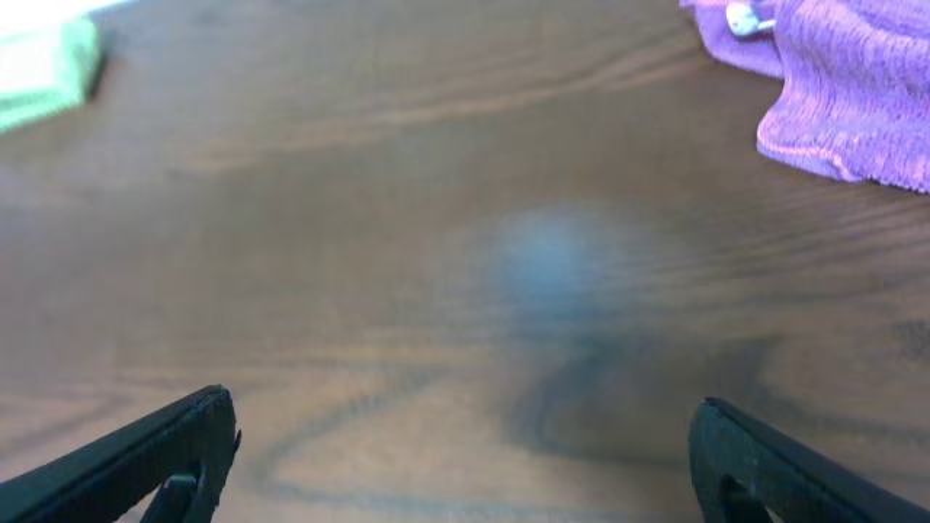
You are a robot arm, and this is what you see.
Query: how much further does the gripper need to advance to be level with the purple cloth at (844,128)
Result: Looking down the gripper's axis, the fingertips are behind the purple cloth at (844,128) by 6.7 inches.
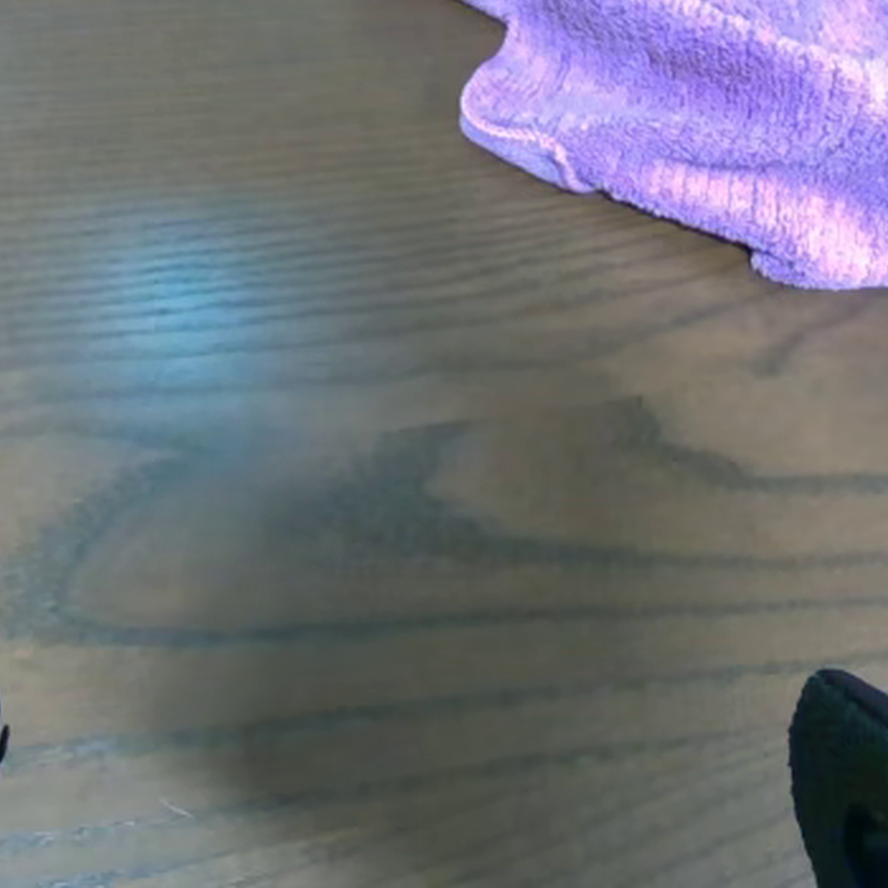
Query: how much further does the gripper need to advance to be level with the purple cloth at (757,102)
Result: Looking down the gripper's axis, the fingertips are behind the purple cloth at (757,102) by 7.6 inches.
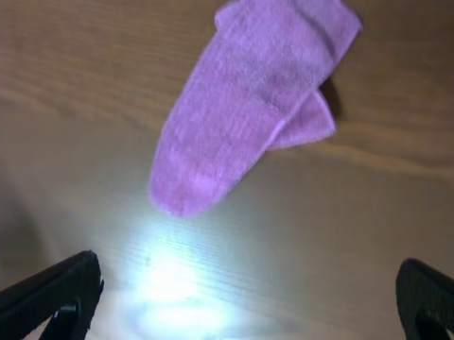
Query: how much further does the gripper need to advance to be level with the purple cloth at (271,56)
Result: Looking down the gripper's axis, the fingertips are behind the purple cloth at (271,56) by 9.2 inches.
